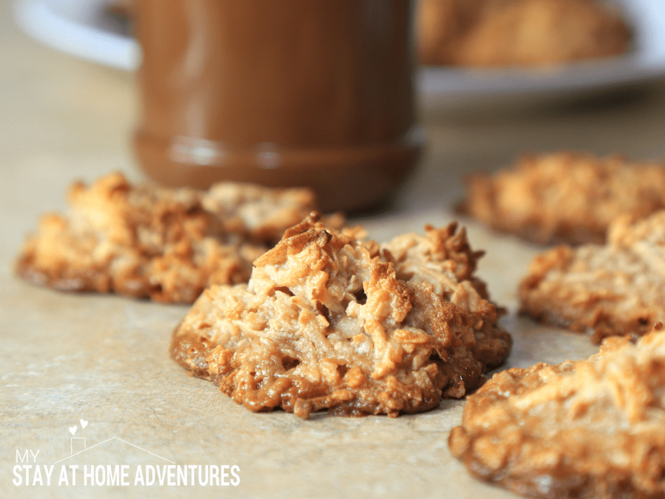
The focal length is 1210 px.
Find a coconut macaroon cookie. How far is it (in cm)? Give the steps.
Location: (347, 324)
Edges: (174, 340), (496, 313)
Apparent size = √((496 − 174)² + (340 − 313)²) = 323 px
Physical size ≈ 5.0 cm
Distance = focal length × physical size / apparent size = 1210 × 5.0 / 323 = 18.7 cm
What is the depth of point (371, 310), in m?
0.185
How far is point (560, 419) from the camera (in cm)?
16.7
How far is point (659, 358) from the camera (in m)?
0.167
